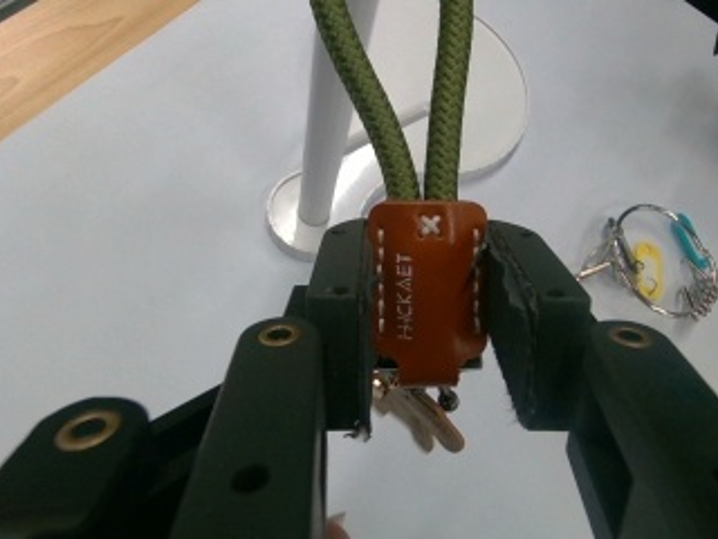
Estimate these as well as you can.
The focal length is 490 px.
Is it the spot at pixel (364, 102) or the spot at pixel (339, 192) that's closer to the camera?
spot at pixel (364, 102)

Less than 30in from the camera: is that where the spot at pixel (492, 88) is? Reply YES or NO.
YES.

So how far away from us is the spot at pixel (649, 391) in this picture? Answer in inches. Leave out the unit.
2.4

